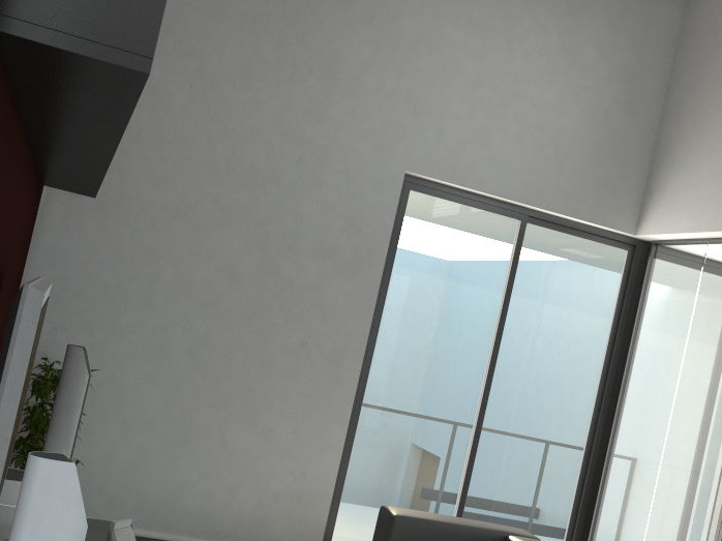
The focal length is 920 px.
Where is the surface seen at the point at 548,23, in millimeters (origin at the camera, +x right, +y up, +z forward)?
(1326, 1748, 6593)

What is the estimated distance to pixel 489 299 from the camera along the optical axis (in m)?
6.58

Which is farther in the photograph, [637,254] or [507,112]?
[637,254]

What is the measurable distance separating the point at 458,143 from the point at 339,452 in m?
2.27

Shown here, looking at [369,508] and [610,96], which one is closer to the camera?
[369,508]

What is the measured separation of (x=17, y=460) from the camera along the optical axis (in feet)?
16.2

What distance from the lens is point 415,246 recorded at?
21.0 feet

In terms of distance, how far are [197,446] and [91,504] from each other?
2.42ft

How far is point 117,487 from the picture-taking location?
5.69 meters

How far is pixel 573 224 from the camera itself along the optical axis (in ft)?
22.2

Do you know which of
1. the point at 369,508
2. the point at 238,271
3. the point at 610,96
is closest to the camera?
the point at 238,271

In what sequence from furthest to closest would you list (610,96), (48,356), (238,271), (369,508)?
1. (610,96)
2. (369,508)
3. (238,271)
4. (48,356)

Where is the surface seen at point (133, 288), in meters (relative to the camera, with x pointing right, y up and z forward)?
(-1.43, -0.11, 5.71)

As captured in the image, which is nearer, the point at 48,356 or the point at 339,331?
the point at 48,356

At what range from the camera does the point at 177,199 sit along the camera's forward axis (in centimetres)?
579

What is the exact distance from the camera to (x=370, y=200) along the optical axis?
6.19 meters

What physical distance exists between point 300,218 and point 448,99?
1.34 meters

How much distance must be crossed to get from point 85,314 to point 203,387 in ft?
2.86

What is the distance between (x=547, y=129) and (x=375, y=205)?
4.60ft

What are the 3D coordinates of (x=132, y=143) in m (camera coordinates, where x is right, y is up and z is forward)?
(-1.43, 0.79, 5.71)

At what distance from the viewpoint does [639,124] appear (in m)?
6.83

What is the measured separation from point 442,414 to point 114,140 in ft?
13.6

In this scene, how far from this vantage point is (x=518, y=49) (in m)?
6.52
